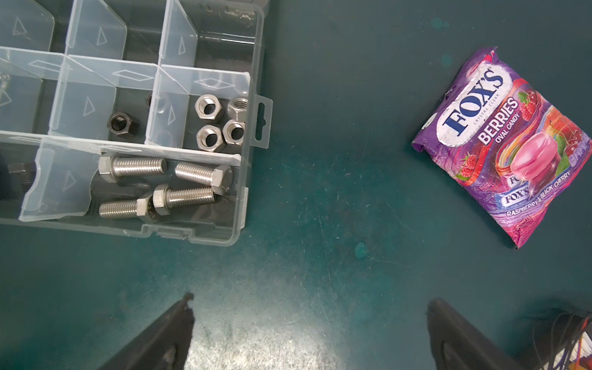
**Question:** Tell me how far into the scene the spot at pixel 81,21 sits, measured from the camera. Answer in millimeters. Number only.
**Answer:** 211

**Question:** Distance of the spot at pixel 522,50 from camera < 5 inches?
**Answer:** No.

